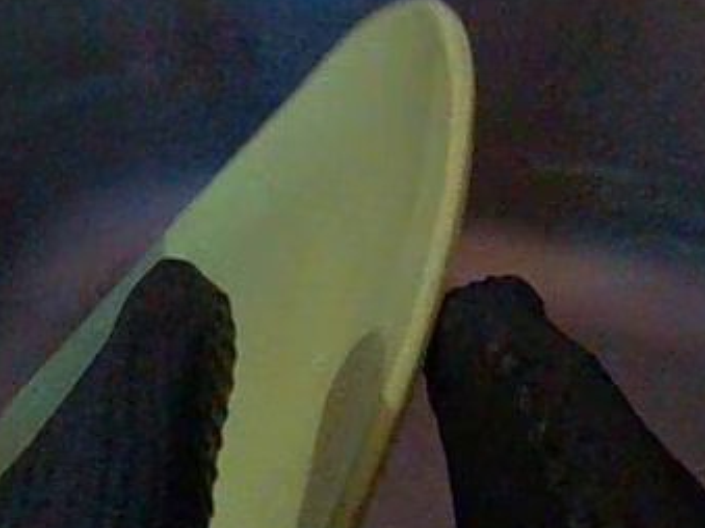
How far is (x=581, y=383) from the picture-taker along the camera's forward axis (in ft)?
0.253

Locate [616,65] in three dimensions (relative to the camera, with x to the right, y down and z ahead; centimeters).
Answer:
(9.6, -7.3, 30.9)

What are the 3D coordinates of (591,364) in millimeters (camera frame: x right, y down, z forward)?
(22, 10, 81)

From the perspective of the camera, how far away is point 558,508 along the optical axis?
6.8 cm

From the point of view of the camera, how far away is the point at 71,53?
294mm

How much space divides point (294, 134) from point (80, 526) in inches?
6.68

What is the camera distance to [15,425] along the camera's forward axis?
0.842 ft

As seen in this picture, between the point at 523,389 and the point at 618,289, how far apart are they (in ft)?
0.972

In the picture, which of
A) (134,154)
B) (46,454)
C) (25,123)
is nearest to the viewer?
(46,454)

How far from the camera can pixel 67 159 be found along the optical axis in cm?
31.3

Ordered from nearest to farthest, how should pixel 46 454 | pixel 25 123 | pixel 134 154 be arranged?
pixel 46 454 → pixel 25 123 → pixel 134 154

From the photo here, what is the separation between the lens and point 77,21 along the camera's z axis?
290 millimetres

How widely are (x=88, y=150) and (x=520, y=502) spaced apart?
0.280 metres

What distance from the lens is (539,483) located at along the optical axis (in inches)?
2.79

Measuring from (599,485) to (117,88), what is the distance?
28.2 centimetres

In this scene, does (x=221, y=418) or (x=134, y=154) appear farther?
(x=134, y=154)

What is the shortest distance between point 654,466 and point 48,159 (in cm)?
28.2

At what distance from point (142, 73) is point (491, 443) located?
0.269 meters

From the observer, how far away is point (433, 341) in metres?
0.096

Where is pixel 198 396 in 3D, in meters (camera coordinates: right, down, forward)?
(-0.014, 0.012, 0.076)

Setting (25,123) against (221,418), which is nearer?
(221,418)

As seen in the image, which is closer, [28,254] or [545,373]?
[545,373]

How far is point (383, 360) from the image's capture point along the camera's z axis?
0.103 m
